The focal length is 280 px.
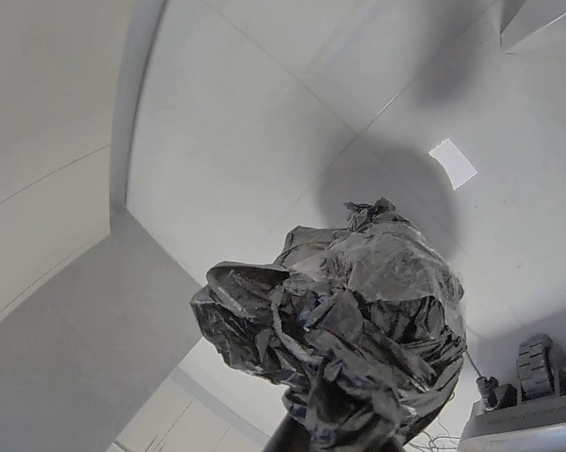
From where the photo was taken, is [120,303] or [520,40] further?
[120,303]

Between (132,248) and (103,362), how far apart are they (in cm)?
37.7

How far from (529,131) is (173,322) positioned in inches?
39.07

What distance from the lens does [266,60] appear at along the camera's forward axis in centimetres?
42.5

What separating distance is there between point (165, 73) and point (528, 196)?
708mm

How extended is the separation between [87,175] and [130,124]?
178 millimetres

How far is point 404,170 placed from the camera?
40.2 cm

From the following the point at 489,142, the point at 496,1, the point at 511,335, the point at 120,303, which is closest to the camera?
the point at 496,1

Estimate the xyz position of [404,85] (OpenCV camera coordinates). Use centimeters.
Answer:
(15.9, -19.4, 33.9)

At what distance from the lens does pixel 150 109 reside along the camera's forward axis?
63.2 centimetres

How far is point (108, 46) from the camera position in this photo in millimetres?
393

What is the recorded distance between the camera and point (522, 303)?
38.6 centimetres

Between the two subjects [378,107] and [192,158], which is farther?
[192,158]

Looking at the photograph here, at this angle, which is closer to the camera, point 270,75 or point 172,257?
point 270,75

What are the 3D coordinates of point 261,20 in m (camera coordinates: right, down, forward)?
(-0.043, -0.321, 0.392)

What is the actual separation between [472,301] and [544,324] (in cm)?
15.8

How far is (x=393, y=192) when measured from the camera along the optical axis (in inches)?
16.89

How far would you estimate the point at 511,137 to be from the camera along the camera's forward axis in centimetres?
29.0

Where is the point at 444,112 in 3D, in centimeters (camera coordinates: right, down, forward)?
(21.2, -15.7, 32.7)

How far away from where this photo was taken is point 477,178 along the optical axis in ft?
1.126

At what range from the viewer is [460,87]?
29.9 centimetres

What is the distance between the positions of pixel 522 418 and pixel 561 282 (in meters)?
0.237

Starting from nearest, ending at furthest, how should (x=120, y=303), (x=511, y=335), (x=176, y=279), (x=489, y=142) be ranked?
(x=489, y=142) → (x=511, y=335) → (x=120, y=303) → (x=176, y=279)
